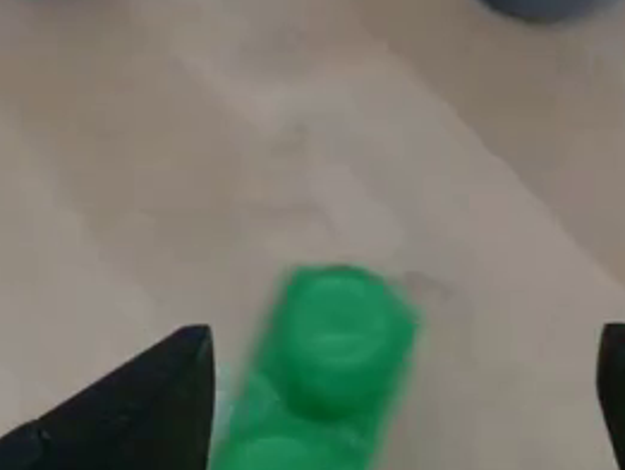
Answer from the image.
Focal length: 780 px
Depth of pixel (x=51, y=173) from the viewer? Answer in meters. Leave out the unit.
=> 0.193
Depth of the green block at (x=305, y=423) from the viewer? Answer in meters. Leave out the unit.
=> 0.146
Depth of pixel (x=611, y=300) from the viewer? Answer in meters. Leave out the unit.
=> 0.190
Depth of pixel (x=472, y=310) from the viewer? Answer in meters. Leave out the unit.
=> 0.186
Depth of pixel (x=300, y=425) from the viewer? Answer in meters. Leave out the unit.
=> 0.145
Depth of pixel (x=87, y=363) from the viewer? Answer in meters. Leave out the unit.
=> 0.175
